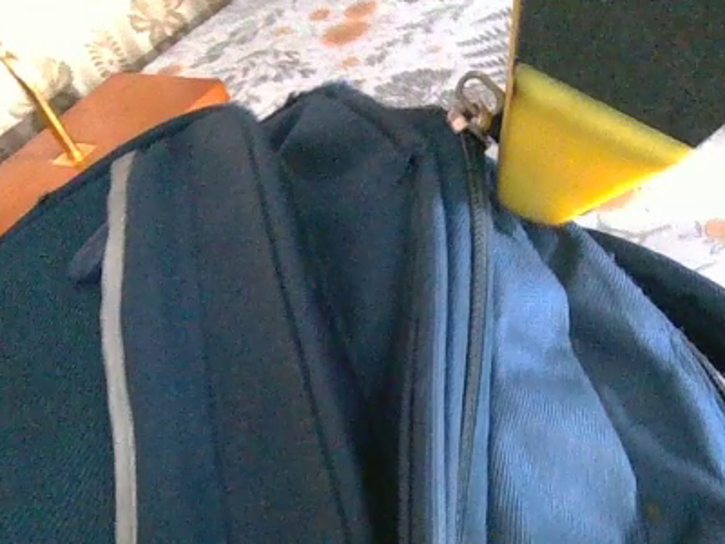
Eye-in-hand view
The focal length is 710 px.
Not the pixel distance, the real one: how far is the point at (191, 383) from the point at (216, 461)? Reply in plain English.
=> Straight-line distance, the point at (191, 383) to the point at (216, 461): 2.1 centimeters.
Tell me the distance between the camera and the point at (280, 412). Reply in plain English.
=> From where the picture was taken, the point at (280, 412) is about 12.5 centimeters away.
Answer this for the image: the point at (588, 89) closer to the camera than the point at (222, 91)? Return a boolean.
=> True
